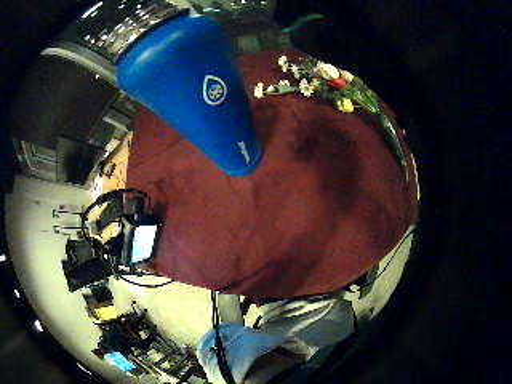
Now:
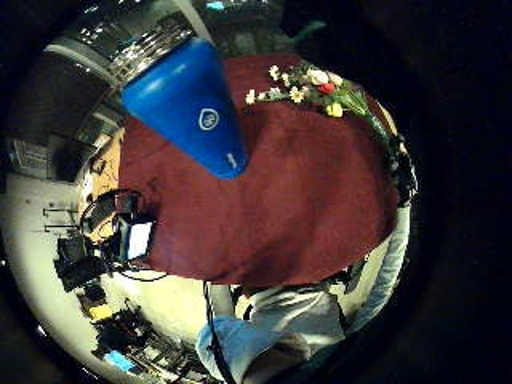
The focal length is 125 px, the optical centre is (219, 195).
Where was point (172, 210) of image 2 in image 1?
[178, 211]
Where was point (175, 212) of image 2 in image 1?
[181, 213]
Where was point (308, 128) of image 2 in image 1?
[321, 122]
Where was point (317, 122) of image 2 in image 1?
[329, 117]
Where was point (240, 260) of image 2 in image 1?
[251, 267]
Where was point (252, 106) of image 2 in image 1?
[261, 100]
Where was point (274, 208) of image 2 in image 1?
[290, 209]
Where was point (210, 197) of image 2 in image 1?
[219, 197]
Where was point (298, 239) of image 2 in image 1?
[316, 243]
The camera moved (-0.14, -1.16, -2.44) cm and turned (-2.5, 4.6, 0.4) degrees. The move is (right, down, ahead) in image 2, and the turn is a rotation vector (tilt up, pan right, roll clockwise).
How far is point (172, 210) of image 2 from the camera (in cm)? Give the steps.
In image 1: (178, 211)
Lens distortion: small
Corrected for the turn = (178, 211) rotated by (2.5, -4.6, -0.4) degrees = (167, 206)
Parallax in x = 167 - 172 = -5 px, too small to triangulate
Estimated depth: about 34.7 cm
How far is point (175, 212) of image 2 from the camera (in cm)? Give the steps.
In image 1: (181, 213)
Lens distortion: small
Corrected for the turn = (181, 213) rotated by (2.5, -4.6, -0.4) degrees = (170, 208)
Parallax in x = 170 - 175 = -5 px, too small to triangulate
Estimated depth: about 34.3 cm
